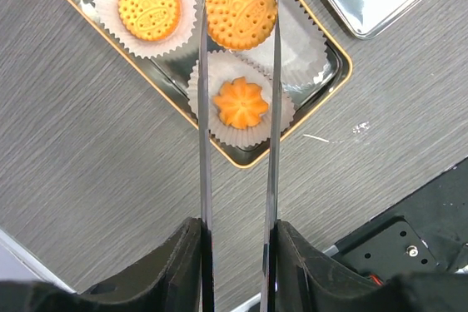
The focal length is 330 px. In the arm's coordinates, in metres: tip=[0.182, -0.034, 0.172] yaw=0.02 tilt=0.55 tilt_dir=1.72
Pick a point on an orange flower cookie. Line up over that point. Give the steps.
Orange flower cookie: pixel (241, 106)
Going straight down, the gripper lands at: (254, 147)
Gap right in the image ≈ -0.010 m
Gap up in the image ≈ 0.037 m
Image right, in the arm's axes = (cos(yaw), sin(yaw)) = (cos(0.02), sin(0.02)) = (1.000, 0.020)
Image up, in the arm's axes = (-sin(yaw), cos(yaw)) = (-0.020, 1.000)
Move = gap right × image right + gap up × image up = -0.010 × (1.000, 0.020) + 0.037 × (-0.020, 1.000) = (-0.011, 0.037) m
New position = tip + move = (0.182, -0.034) + (-0.011, 0.037) = (0.171, 0.003) m
Distance to move = √((-0.011)² + 0.037²) = 0.039 m
Lined up already (within 0.02 m)? 0.039 ≥ 0.02, so no
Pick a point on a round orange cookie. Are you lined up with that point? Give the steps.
Round orange cookie: pixel (149, 5)
Going straight down, the gripper lands at: (254, 147)
Gap right in the image ≈ -0.081 m
Gap up in the image ≈ 0.114 m
Image right, in the arm's axes = (cos(yaw), sin(yaw)) = (cos(0.02), sin(0.02)) = (1.000, 0.020)
Image up, in the arm's axes = (-sin(yaw), cos(yaw)) = (-0.020, 1.000)
Move = gap right × image right + gap up × image up = -0.081 × (1.000, 0.020) + 0.114 × (-0.020, 1.000) = (-0.083, 0.112) m
New position = tip + move = (0.182, -0.034) + (-0.083, 0.112) = (0.099, 0.078) m
Distance to move = √((-0.083)² + 0.112²) = 0.139 m
Lined up (within 0.02 m)? 0.139 ≥ 0.02, so no
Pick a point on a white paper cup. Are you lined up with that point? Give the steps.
White paper cup: pixel (225, 66)
Going straight down, the gripper lands at: (254, 147)
Gap right in the image ≈ -0.024 m
Gap up in the image ≈ 0.069 m
Image right, in the arm's axes = (cos(yaw), sin(yaw)) = (cos(0.02), sin(0.02)) = (1.000, 0.020)
Image up, in the arm's axes = (-sin(yaw), cos(yaw)) = (-0.020, 1.000)
Move = gap right × image right + gap up × image up = -0.024 × (1.000, 0.020) + 0.069 × (-0.020, 1.000) = (-0.025, 0.069) m
New position = tip + move = (0.182, -0.034) + (-0.025, 0.069) = (0.157, 0.035) m
Distance to move = √((-0.025)² + 0.069²) = 0.073 m
Lined up (within 0.02 m)? 0.073 ≥ 0.02, so no
